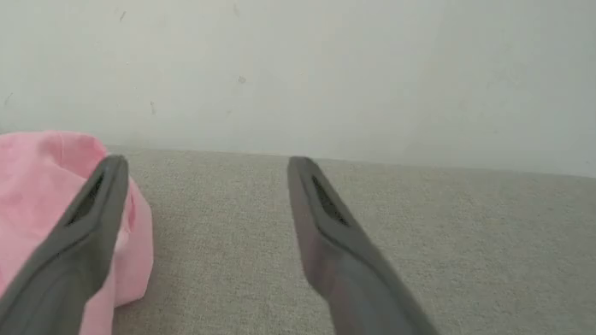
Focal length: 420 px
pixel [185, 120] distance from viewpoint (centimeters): 57.0
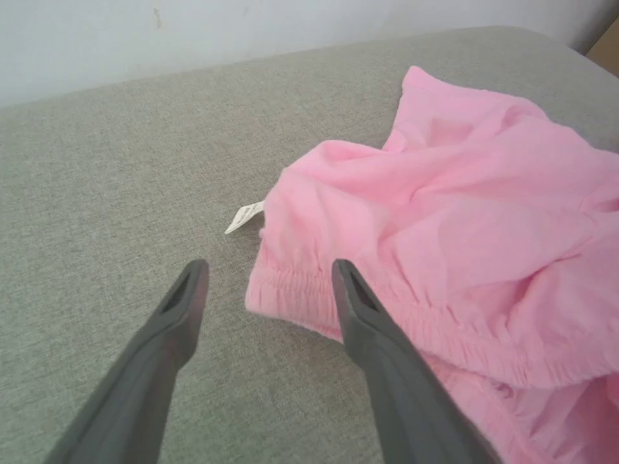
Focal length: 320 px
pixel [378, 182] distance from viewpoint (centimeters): 17.7
